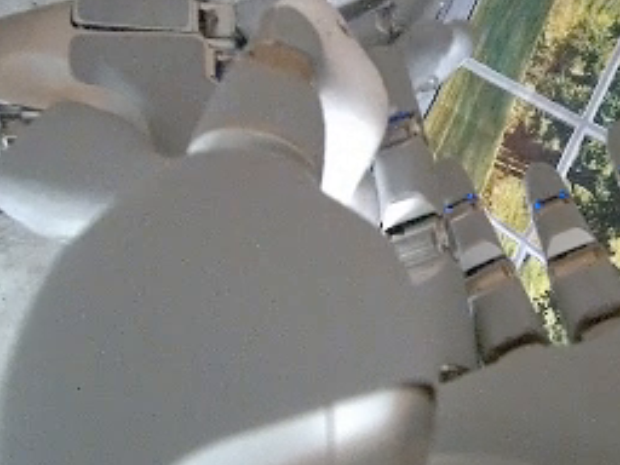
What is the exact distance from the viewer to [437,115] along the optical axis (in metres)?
0.639

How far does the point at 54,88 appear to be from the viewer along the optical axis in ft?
0.802

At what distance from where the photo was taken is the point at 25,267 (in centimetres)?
92.0

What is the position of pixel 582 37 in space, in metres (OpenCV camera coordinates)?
(0.275, -0.184, 0.495)

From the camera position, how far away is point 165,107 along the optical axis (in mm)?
232

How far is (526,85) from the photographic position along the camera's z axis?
0.543 metres

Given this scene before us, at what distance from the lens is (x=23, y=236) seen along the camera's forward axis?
895mm

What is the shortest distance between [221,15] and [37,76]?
0.232 ft

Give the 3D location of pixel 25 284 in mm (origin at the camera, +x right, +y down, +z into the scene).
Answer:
(-390, 68, 933)

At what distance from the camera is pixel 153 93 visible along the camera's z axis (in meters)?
0.235

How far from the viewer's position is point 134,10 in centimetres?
24.8

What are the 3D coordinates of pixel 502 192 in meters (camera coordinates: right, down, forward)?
(0.211, -0.041, 0.560)

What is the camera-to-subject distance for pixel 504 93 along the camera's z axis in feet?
1.850
